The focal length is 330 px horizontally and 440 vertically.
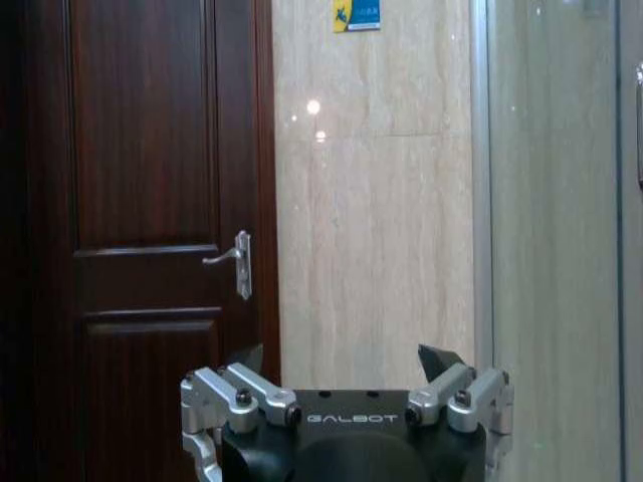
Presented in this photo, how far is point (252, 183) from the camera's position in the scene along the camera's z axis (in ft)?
2.91

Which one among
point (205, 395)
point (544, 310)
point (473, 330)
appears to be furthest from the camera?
point (473, 330)

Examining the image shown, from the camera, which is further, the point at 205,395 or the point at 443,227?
the point at 443,227

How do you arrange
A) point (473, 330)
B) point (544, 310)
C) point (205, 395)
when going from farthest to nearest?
point (473, 330) > point (544, 310) > point (205, 395)

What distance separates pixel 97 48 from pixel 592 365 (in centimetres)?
131.3

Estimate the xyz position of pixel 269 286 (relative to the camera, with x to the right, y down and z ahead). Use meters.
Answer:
(-0.137, 0.079, 0.824)

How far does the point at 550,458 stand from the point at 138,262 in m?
1.06

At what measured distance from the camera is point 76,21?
96.5cm

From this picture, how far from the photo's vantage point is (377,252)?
2.766 feet

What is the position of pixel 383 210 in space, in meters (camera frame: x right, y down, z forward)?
(0.153, -0.067, 0.842)

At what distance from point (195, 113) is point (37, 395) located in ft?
2.55

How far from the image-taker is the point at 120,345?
0.96 meters

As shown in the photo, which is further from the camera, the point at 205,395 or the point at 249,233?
the point at 249,233

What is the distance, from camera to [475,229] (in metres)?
0.82

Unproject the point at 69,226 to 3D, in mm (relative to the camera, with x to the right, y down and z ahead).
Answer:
(-757, -41, 964)

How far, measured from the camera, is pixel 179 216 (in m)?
0.95

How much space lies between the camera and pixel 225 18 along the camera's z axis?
953 millimetres

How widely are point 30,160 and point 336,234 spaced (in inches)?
36.20

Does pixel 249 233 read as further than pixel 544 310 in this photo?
Yes

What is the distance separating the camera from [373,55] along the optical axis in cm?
84.4

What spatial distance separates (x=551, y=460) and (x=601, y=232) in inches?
12.86

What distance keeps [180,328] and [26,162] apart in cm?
57.6

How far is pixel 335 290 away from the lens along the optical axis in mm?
845
